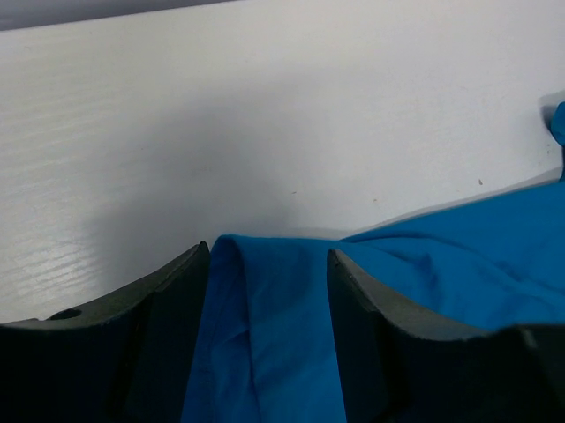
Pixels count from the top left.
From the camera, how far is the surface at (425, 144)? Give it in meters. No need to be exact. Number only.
0.23
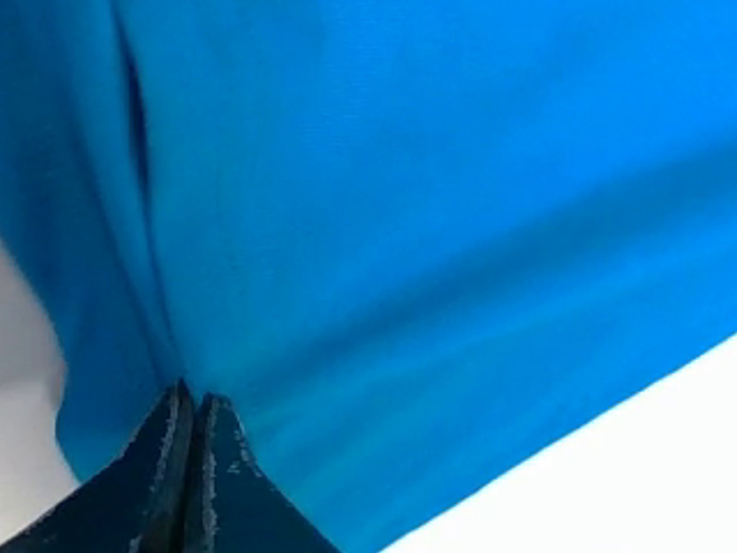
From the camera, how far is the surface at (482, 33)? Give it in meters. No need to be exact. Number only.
0.18
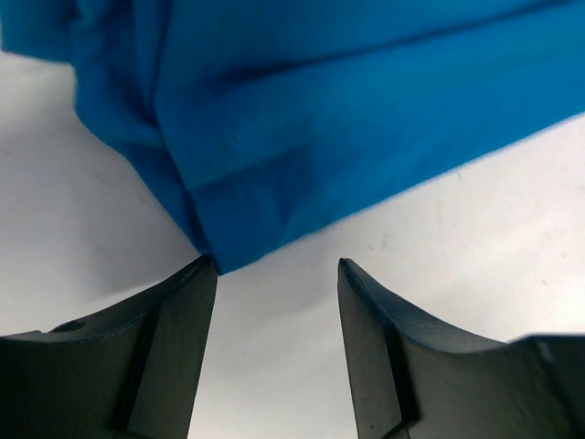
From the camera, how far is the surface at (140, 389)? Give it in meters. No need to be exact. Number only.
0.08
